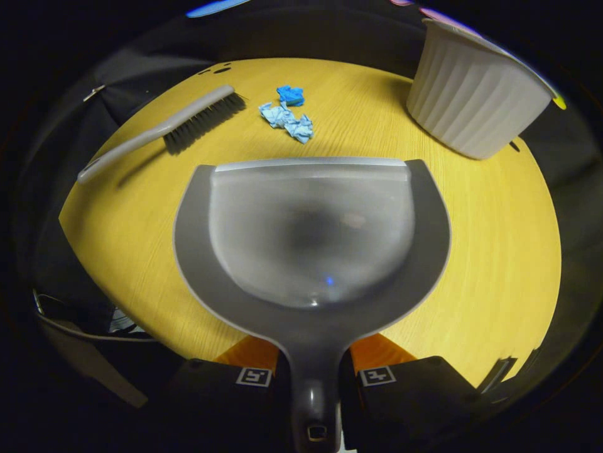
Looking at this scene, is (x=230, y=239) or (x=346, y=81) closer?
(x=230, y=239)

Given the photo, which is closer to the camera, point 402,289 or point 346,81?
point 402,289

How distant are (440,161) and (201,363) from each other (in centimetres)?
32.1

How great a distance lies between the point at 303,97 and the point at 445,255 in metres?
0.318

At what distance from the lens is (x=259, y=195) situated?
0.172 metres

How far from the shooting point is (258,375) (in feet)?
0.203

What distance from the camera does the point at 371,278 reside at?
0.145 metres

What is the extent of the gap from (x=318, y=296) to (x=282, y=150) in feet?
0.588

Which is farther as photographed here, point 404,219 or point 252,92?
point 252,92

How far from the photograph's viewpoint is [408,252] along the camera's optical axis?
144 millimetres

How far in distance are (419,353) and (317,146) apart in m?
0.274

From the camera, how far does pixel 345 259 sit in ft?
0.504

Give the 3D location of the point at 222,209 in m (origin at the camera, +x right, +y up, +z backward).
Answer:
(-0.071, 0.018, -0.170)

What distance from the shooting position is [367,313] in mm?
117

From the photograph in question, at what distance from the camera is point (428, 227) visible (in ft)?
0.440

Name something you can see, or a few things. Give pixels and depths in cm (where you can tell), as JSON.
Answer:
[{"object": "grey dustpan", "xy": [309, 233], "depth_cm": 16.3}, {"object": "small grey broom", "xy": [171, 129], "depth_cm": 18.5}, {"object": "yellow desk", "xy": [491, 251]}]

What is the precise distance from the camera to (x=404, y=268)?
0.138 meters

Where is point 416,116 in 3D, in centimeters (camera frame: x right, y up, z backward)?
(16.9, 19.0, -22.2)
